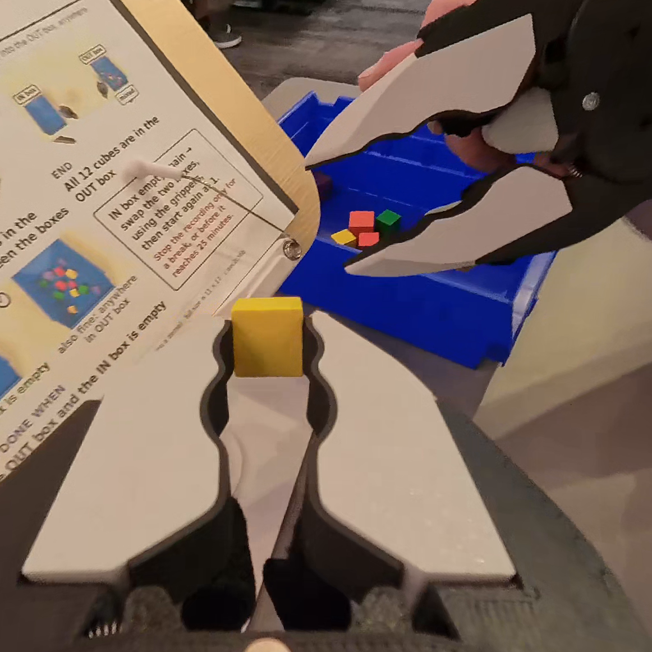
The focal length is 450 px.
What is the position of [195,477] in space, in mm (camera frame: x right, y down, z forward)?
(-23, 26, 72)

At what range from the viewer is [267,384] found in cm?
40.1

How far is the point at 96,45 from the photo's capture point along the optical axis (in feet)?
0.733

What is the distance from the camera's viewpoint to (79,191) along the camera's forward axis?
20.3 centimetres

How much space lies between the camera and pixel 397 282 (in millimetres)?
366

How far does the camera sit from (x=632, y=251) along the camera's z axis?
504 millimetres

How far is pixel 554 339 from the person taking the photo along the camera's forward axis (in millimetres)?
435

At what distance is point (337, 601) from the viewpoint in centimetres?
28.7

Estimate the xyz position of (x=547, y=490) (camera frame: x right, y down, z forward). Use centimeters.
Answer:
(15.7, 12.3, 34.8)

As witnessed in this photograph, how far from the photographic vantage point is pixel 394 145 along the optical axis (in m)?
0.521

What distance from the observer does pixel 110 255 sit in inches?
8.09

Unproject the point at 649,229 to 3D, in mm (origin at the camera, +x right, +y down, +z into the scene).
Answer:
(204, -60, 332)
